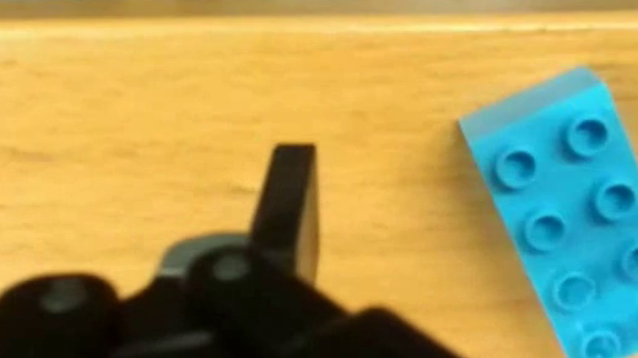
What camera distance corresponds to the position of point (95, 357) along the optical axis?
0.334ft

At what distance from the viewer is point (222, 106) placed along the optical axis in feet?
0.736

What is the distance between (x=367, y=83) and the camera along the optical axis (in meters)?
0.223

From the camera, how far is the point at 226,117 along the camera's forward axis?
22.5cm

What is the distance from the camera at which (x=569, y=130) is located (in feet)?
0.688

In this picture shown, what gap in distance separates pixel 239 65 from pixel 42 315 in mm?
122

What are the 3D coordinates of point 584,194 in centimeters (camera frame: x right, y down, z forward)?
(6.7, 0.4, 22.2)

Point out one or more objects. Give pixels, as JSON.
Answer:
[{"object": "pale wooden benchtop", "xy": [44, 109]}]

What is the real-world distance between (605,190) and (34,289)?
0.152 m

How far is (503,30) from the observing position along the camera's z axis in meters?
0.218

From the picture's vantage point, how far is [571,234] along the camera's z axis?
22.5 centimetres

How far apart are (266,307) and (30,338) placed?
0.026m

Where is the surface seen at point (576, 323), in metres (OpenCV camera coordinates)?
(0.068, 0.038, 0.233)

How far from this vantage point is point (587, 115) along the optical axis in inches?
8.18
